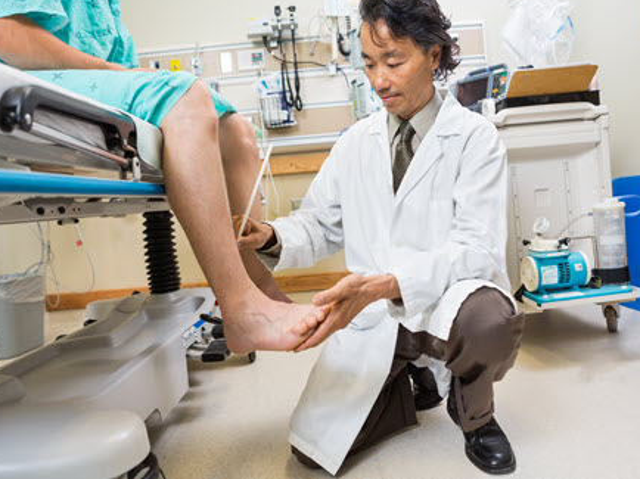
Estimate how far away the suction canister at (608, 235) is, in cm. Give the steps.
Opposite edges: (607, 198), (612, 284)
Real span ≈ 33.2 cm
Apparent span = √((612 - 607)² + (284 - 198)²) = 86 px
Focal length ≈ 470 px
Depth = focal length · real span / apparent span = 470 · 33.2 / 86 = 181.4 cm
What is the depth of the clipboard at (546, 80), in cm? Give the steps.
Opposite edges: (508, 84), (594, 77)
Real span ≈ 33.5 cm
Apparent span = √((594 - 508)² + (84 - 77)²) = 86 px
Depth = focal length · real span / apparent span = 470 · 33.5 / 86 = 183.1 cm
